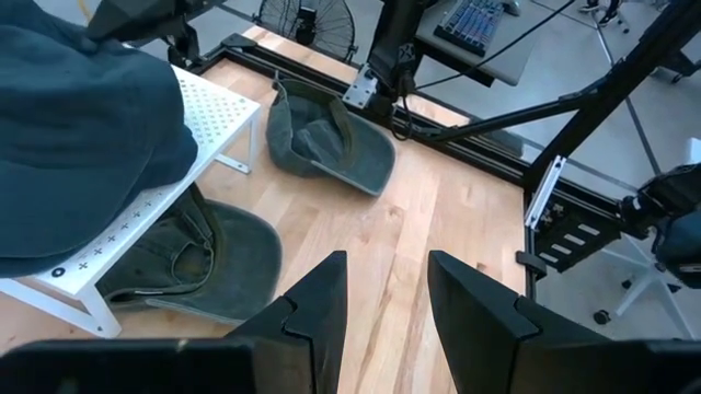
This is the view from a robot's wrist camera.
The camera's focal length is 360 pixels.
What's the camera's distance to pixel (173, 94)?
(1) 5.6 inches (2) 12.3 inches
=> 2
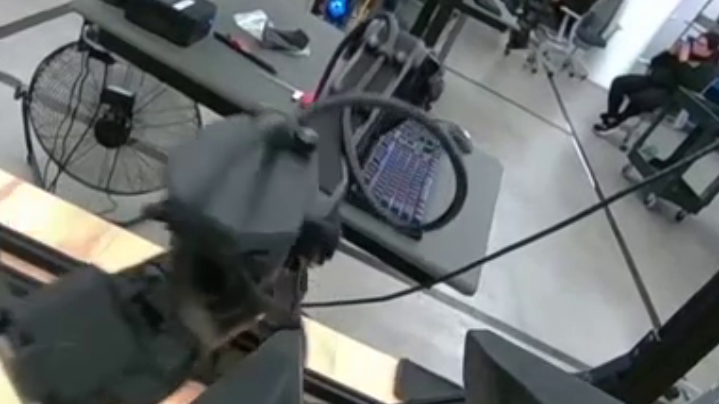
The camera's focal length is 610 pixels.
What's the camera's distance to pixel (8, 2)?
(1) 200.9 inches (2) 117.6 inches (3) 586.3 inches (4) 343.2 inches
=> 2
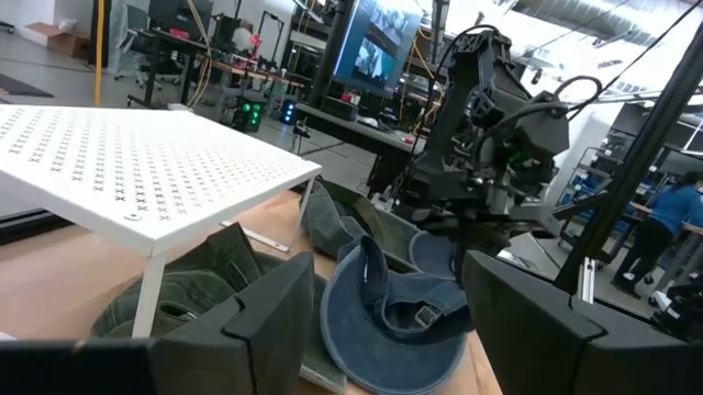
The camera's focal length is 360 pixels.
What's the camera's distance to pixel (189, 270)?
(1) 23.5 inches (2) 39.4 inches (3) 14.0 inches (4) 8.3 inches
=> 3
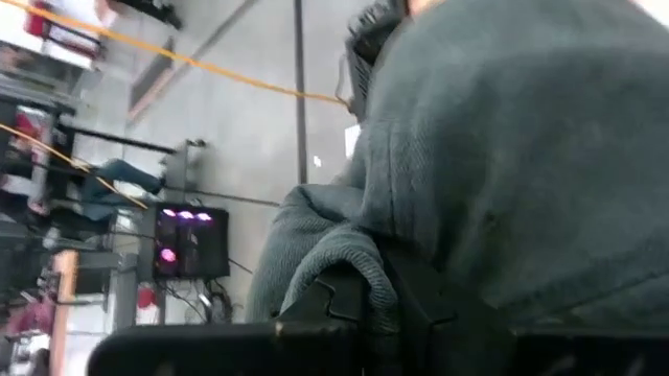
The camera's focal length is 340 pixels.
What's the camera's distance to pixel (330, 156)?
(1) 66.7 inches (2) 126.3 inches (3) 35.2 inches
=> 1
